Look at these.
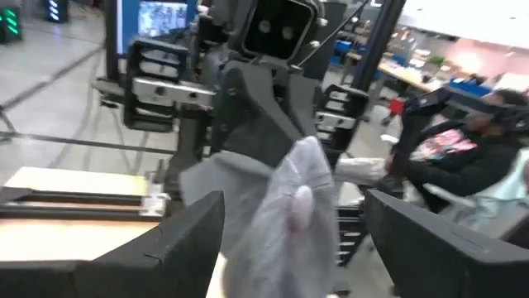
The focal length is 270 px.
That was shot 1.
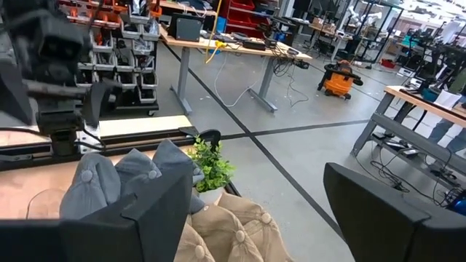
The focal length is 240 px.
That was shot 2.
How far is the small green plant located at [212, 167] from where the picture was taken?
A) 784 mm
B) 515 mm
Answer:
B
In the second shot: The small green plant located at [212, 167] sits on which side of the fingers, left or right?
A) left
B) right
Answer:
A
